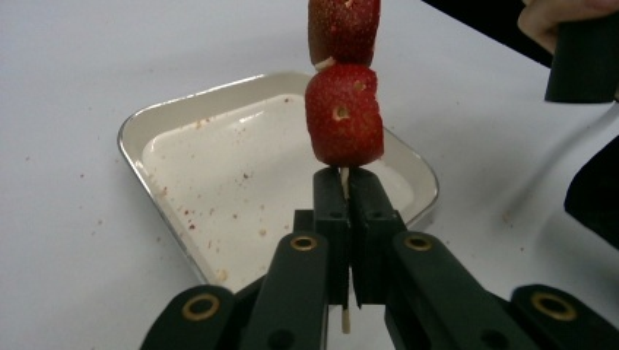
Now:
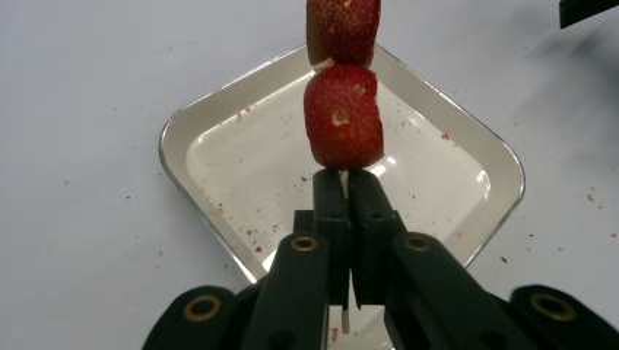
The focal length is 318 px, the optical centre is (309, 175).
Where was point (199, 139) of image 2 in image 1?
[159, 137]
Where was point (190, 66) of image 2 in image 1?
[165, 85]
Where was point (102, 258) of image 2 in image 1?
[43, 222]
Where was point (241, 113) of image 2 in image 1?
[201, 121]
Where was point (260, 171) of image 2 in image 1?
[208, 166]
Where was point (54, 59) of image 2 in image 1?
[46, 67]
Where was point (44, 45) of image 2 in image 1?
[40, 57]
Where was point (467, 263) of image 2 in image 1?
hidden
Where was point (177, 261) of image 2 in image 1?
[114, 231]
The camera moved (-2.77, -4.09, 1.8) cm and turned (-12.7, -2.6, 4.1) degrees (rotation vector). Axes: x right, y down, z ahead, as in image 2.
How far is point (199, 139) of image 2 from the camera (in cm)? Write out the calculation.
Match in image 1: (159, 137)
Lens distortion: small
Corrected for the turn = (159, 137) rotated by (12.7, 2.6, -4.1) degrees = (165, 75)
Disparity in y = 75 - 139 = -64 px
Pixels from centre = 75 - 175 = -100 px
Depth = (focal length × move down - pixels from centre × move ahead) / disparity = (318 × (-4.09) - (-100) × 1.8) / (-64) = (-1300.62 - (-180)) / (-64) = -1120.62 / (-64) = 17.5 cm
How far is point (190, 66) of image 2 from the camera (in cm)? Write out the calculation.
Match in image 1: (165, 85)
Lens distortion: small
Corrected for the turn = (165, 85) rotated by (12.7, 2.6, -4.1) degrees = (161, 17)
Disparity in y = 17 - 66 = -49 px
Pixels from centre = 17 - 175 = -158 px
Depth = (focal length × move down - pixels from centre × move ahead) / disparity = (318 × (-4.09) - (-158) × 1.8) / (-49) = (-1300.62 - (-284.4)) / (-49) = -1016.22 / (-49) = 20.7 cm
